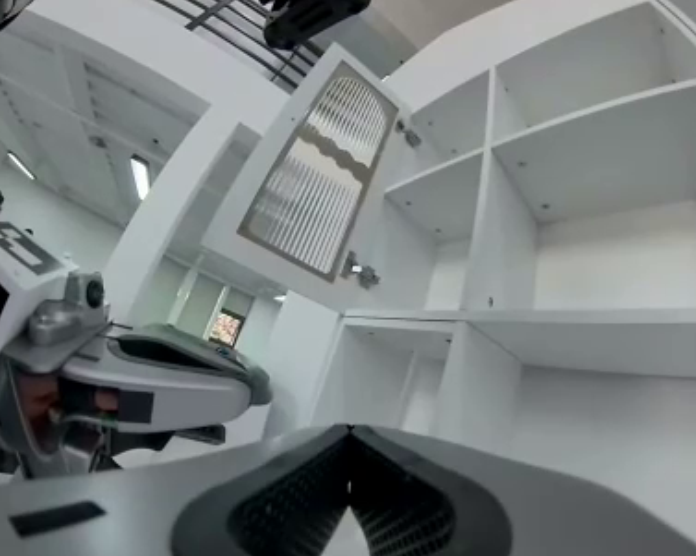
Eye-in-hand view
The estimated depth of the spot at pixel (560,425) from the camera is 36 centimetres.
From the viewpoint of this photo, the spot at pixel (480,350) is 35 centimetres away.
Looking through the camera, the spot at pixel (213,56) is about 149 centimetres away.
